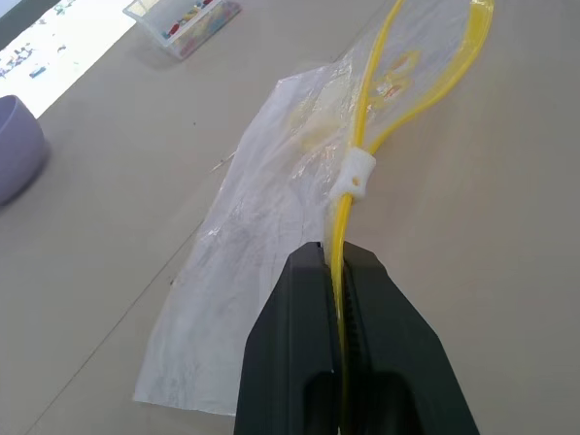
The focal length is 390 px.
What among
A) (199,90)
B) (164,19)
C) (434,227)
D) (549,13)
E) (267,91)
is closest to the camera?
(434,227)

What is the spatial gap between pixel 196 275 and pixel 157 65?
0.292 metres

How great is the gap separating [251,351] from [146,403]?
15.2cm

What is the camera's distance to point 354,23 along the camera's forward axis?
11.27 inches

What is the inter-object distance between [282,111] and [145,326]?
0.507ft

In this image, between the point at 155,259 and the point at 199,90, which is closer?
the point at 155,259

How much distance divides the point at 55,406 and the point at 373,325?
227 mm

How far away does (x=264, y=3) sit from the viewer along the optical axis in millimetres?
381

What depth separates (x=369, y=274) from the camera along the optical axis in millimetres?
75

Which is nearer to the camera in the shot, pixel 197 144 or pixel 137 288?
pixel 137 288

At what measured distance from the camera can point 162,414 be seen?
176 mm

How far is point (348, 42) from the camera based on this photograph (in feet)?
0.901

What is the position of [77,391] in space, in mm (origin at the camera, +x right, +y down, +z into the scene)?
(-120, 98, 211)

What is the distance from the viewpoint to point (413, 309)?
68 millimetres

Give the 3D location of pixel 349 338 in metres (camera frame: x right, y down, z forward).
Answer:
(0.010, 0.021, 0.067)

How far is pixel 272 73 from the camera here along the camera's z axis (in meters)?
0.296

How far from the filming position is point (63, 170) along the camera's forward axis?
370 millimetres

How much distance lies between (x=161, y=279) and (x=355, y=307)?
18.3 centimetres

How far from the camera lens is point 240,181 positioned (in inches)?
9.10

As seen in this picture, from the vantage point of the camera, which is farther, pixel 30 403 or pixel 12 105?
pixel 12 105

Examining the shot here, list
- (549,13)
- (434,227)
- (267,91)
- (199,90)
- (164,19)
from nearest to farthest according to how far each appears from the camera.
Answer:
(434,227) → (549,13) → (267,91) → (199,90) → (164,19)

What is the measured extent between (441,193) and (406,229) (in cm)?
2.4

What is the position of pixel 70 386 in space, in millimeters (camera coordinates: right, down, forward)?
(-126, 97, 215)
